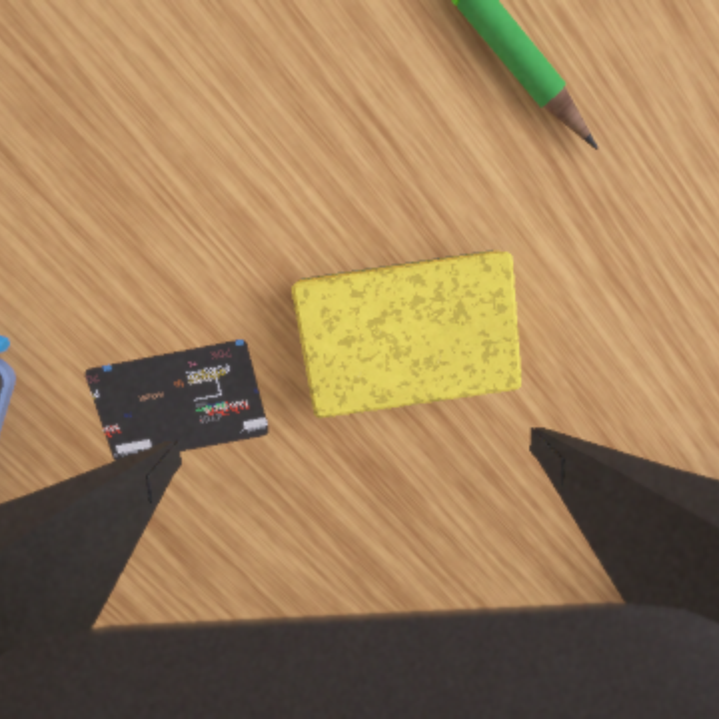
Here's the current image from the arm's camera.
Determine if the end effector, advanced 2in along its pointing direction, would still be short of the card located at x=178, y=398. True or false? True.
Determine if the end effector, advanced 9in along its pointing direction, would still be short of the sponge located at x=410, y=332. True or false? False.
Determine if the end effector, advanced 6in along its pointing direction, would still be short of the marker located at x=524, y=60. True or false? False.
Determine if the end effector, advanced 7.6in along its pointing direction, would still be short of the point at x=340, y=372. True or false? False.
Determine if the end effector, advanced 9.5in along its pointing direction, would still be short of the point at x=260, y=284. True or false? False.
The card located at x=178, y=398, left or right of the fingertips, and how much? Estimate: 3.6in left.
